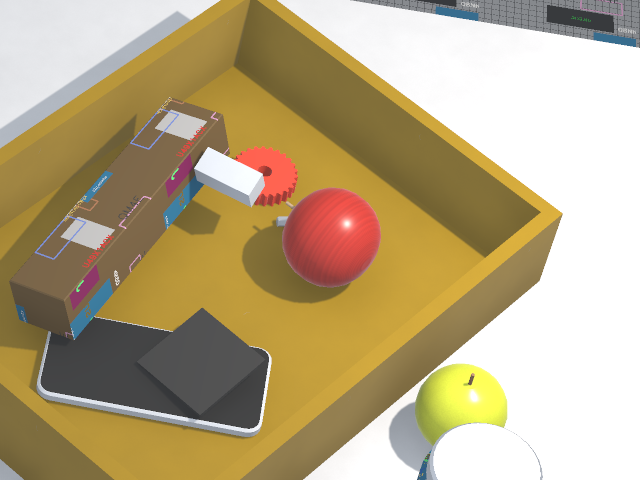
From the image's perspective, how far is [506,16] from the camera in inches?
128.61

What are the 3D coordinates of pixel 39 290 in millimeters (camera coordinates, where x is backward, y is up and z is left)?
(-1862, -34, 188)

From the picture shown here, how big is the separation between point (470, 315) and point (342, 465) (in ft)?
0.476

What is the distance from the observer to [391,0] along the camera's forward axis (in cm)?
325.3

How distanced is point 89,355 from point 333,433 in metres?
0.176

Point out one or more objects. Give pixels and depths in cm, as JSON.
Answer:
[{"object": "block", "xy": [229, 177], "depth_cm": 194.2}, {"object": "gear", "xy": [273, 173], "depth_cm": 201.3}]

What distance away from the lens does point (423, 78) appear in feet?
6.961

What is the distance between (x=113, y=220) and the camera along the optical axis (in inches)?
74.89

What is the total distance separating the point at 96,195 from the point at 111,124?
8.7 centimetres

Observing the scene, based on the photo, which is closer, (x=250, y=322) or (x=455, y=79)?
(x=250, y=322)

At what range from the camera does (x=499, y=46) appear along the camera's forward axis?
2158 mm

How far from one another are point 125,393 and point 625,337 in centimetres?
37.1

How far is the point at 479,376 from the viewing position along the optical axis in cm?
186.6

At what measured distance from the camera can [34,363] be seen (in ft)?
6.169

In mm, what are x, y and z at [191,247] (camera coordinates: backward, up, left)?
(-1970, -5, 91)

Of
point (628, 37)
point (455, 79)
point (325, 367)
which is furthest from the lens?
point (628, 37)

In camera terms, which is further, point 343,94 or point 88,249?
point 343,94

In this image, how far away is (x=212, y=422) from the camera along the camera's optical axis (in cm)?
186.2
